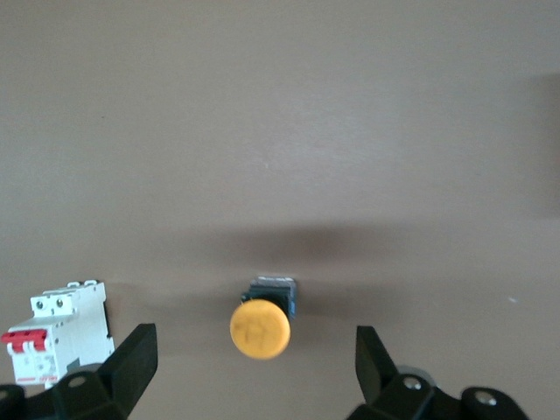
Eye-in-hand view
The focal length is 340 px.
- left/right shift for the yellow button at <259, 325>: 0.3 cm left
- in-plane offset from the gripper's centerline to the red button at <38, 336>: 16.7 cm left, 4.1 cm down
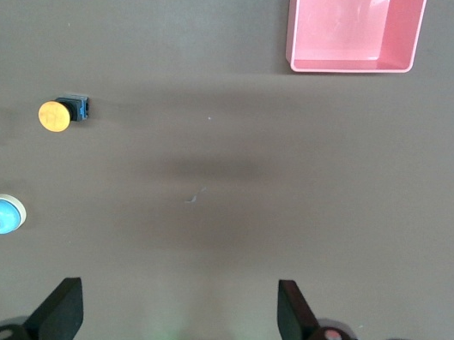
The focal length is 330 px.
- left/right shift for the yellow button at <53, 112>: 17.7 cm left
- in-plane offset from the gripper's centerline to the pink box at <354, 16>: 21.1 cm right, 22.6 cm up
